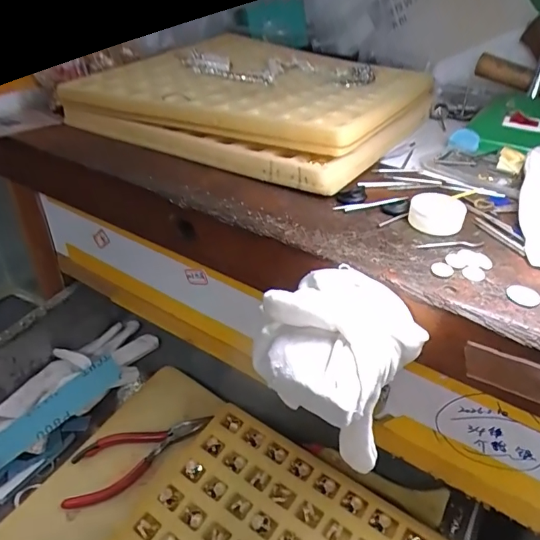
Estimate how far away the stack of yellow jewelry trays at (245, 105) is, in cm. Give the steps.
Edge pixels: (57, 86), (389, 150)
Real size across the line of sight ≈ 29.6 cm
Size in the image = √((389 - 57)² + (150 - 86)²) = 338 px
Focal length ≈ 450 px
Distance = focal length × real size / size in the image = 450 × 29.6 / 338 = 39.4 cm
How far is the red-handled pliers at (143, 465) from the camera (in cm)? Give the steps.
Edge pixels: (64, 509), (204, 416)
Real size across the line of sight ≈ 15.0 cm
Size in the image = √((204 - 64)² + (509 - 416)²) = 168 px
Distance = focal length × real size / size in the image = 450 × 15.0 / 168 = 40.2 cm
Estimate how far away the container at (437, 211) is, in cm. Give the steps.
Edge pixels: (407, 214), (466, 214)
Real size across the line of sight ≈ 3.5 cm
Size in the image = 466 - 407 = 59 px
Distance = focal length × real size / size in the image = 450 × 3.5 / 59 = 26.7 cm
